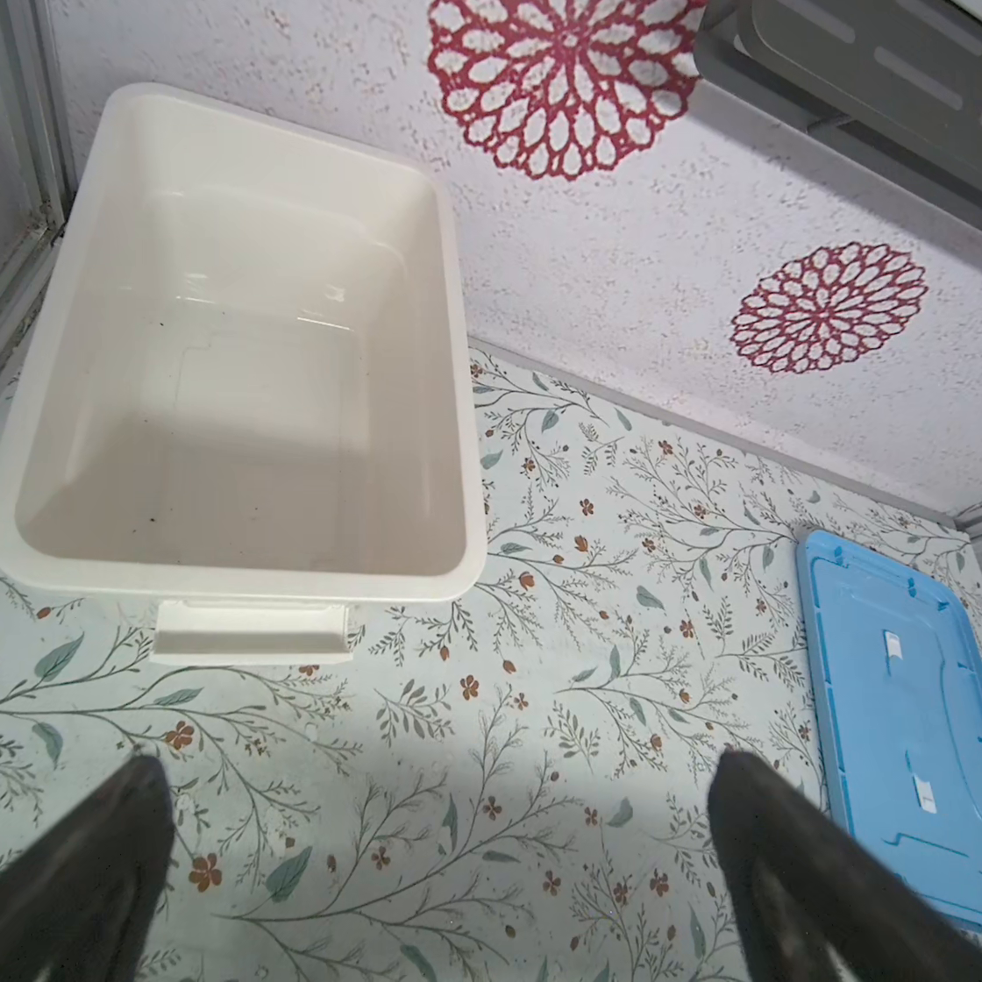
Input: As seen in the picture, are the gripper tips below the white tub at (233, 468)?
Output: Yep
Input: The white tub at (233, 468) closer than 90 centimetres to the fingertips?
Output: Yep
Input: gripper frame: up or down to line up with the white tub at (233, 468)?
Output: Down
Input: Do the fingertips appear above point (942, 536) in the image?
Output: Nope
